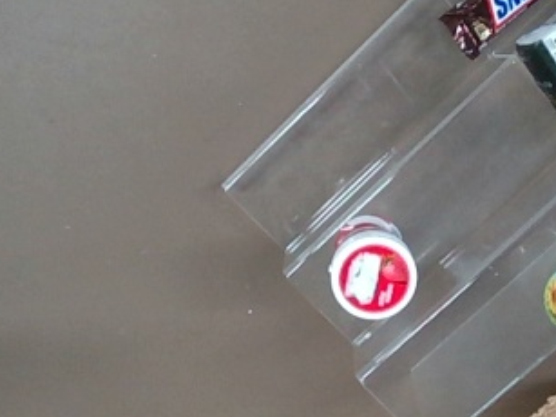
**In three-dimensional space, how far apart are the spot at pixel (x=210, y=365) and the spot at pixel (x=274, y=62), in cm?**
26.1 cm

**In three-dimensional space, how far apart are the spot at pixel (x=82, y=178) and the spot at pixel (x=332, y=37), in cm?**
23.1 cm

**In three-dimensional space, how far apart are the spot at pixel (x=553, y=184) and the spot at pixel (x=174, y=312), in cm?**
33.1 cm

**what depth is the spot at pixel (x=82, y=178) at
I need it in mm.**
602 mm

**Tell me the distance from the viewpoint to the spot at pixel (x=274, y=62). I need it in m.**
0.572 m

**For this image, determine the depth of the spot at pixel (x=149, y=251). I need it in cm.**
60.9 cm

